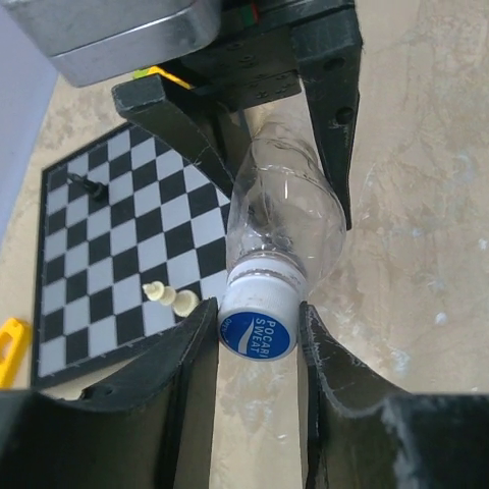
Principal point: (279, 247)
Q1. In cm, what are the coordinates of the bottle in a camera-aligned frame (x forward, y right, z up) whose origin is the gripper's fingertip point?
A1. 1.2, 1.1, 2.8

